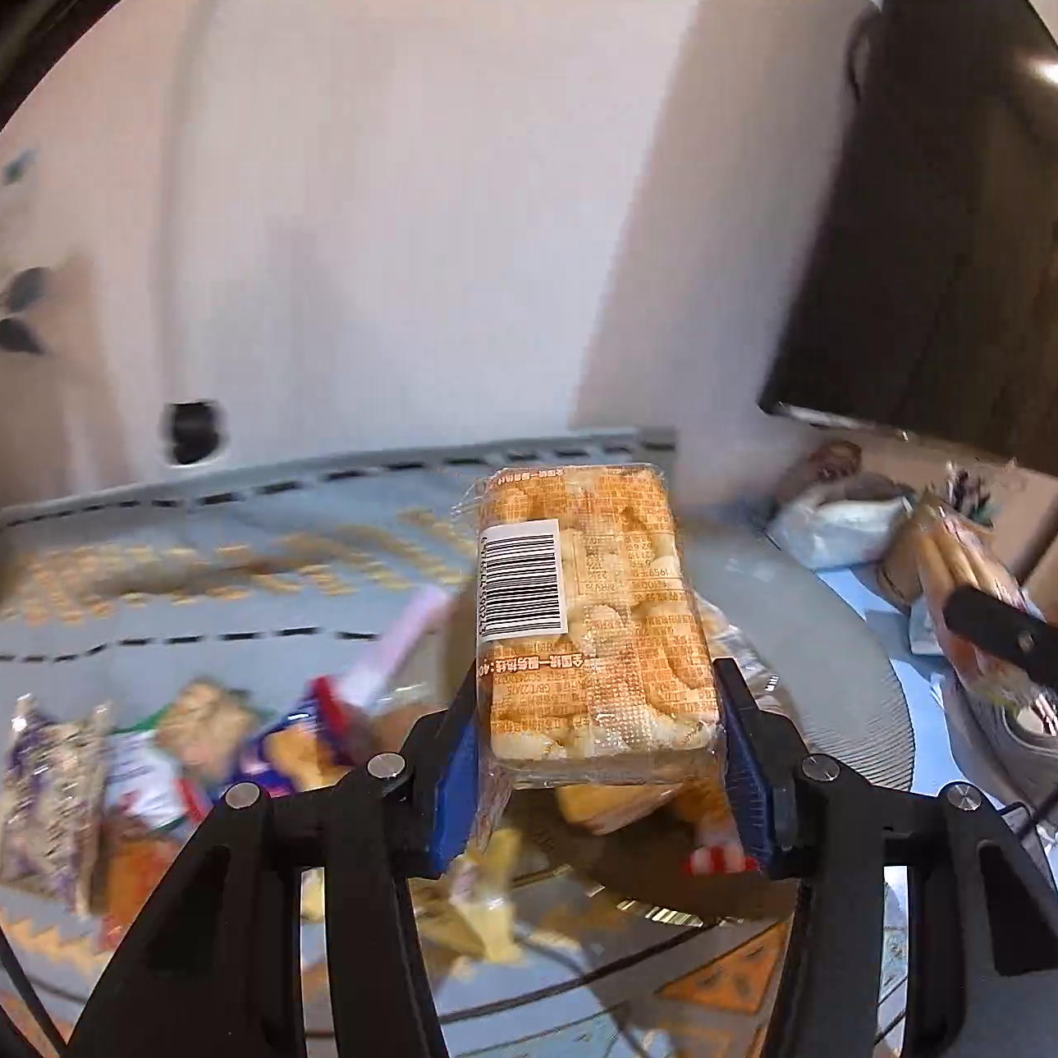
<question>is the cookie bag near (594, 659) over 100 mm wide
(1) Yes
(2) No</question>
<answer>(2) No</answer>
